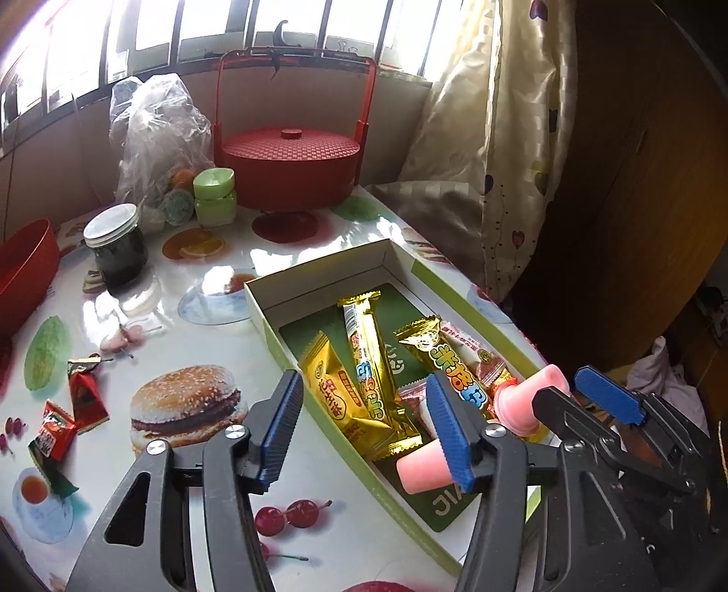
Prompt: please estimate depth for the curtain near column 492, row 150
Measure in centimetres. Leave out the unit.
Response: 47.2

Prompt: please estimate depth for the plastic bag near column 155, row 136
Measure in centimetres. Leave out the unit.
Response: 22.2

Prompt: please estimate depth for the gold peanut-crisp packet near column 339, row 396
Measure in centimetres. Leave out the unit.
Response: 15.3

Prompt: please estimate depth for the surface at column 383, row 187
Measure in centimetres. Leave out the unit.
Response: 61.8

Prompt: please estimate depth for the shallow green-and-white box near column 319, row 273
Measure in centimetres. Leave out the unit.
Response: 23.9

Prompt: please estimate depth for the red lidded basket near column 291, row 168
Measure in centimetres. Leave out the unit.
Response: 30.5

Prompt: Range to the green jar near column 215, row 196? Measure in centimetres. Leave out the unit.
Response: 26.9

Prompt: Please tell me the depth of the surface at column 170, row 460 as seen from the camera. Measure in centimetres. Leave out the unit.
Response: 6.0

